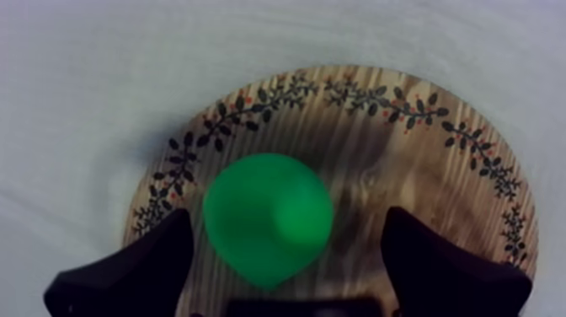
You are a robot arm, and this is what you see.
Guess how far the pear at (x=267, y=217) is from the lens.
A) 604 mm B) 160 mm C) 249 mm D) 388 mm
B) 160 mm
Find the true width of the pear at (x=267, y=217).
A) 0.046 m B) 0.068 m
B) 0.068 m
